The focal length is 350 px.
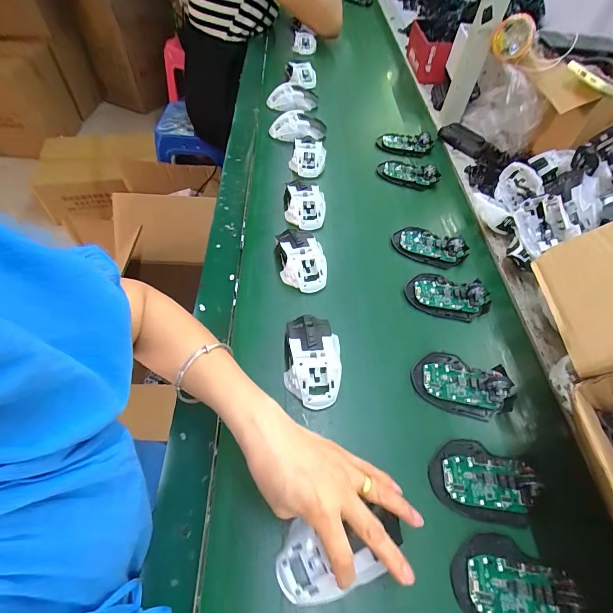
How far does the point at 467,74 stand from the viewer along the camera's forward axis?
2.298 ft

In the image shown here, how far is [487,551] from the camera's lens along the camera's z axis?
0.321 metres

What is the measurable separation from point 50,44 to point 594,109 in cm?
201.8

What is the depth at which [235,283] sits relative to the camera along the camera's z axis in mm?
484

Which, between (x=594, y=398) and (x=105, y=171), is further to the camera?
(x=105, y=171)

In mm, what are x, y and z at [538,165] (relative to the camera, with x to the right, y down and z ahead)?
(398, -241, 595)

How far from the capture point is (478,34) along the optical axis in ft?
2.129

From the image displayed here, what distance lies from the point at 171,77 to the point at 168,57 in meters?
0.133

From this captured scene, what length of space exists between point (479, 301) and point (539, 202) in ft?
0.659

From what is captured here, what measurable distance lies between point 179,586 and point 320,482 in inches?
6.29

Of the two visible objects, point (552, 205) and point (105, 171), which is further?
point (105, 171)

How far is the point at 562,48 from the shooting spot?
2.069 feet

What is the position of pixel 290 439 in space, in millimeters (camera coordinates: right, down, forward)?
(-13, 110, 288)

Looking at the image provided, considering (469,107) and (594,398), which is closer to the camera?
(594,398)

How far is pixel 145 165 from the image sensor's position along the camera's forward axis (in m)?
1.144

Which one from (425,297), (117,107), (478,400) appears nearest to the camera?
(478,400)

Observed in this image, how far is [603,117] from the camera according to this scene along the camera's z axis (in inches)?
22.56

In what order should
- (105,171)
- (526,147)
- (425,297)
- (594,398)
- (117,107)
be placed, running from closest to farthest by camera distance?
(594,398) < (425,297) < (526,147) < (105,171) < (117,107)

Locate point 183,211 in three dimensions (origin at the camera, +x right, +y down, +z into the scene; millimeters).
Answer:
(-317, -244, 893)

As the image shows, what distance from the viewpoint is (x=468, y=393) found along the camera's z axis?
1.336 feet

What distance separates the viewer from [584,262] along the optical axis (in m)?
0.351

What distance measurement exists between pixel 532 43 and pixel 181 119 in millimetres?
972

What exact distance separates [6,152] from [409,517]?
6.993 ft
